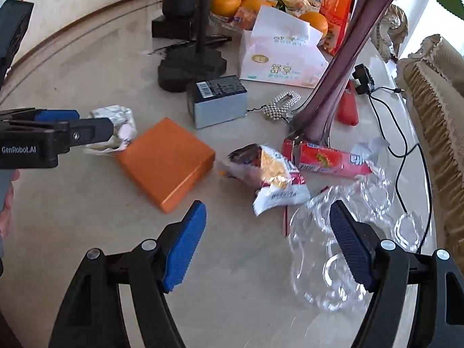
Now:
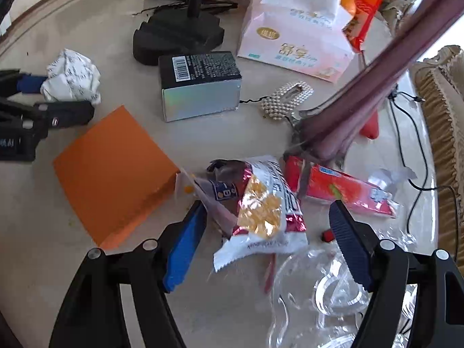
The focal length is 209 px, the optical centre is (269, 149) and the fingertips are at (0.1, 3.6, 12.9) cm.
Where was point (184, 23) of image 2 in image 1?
[194, 58]
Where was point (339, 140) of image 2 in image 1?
[321, 125]
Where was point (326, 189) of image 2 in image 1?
[314, 157]
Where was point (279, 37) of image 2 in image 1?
[269, 60]
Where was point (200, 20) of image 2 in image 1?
[206, 55]
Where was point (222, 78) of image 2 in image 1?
[234, 93]
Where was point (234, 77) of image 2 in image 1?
[242, 92]
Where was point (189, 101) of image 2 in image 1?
[212, 112]
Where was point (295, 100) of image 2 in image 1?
[287, 104]
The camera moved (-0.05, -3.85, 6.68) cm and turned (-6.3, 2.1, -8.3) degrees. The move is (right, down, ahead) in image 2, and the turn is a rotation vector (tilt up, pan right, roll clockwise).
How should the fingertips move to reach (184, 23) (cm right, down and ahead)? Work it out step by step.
Same point in image 1: (194, 58)
Lens distortion: too large to triangulate
Estimated depth: about 20.5 cm
Right of the camera: about -10.4 cm
Down from the camera: about -15.4 cm
Offset = (right, down, depth) - fingertips = (-10.4, -15.4, 20.5) - (0.1, 3.6, 12.9) = (-10.5, -19.0, 7.6) cm
Between the fingers? no
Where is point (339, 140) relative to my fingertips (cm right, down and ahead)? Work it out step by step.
Same point in image 1: (321, 125)
Lens distortion: small
Corrected for the turn = (321, 125) rotated by (6.3, -2.1, 8.3) degrees = (318, 109)
Parallax in y = 109 - 140 = -31 px
Pixels from centre = 109 - 149 = -40 px
Depth = (focal length * move down - pixels from centre * move ahead) / parallax = (209 * (-3.85) - (-40) * 6.68) / (-31) = (-804.65 - (-267.2)) / (-31) = -537.45 / (-31) = 17.3 cm
Right of the camera: about 6.1 cm
Down from the camera: about -0.8 cm
Offset = (right, down, depth) - fingertips = (6.1, -0.8, 17.3) - (0.1, 3.6, 12.9) = (6.0, -4.4, 4.4) cm
Between the fingers? no
